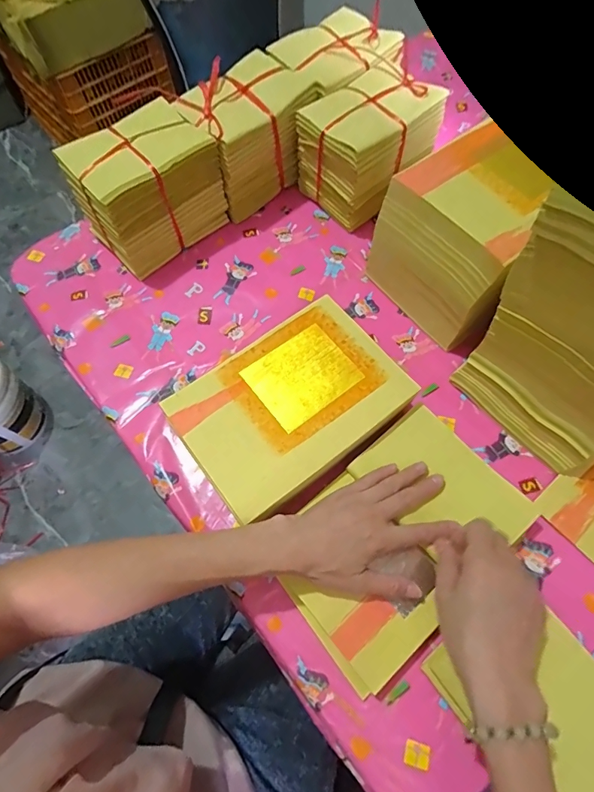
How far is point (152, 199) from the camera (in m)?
0.52
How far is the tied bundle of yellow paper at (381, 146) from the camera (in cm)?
59.9
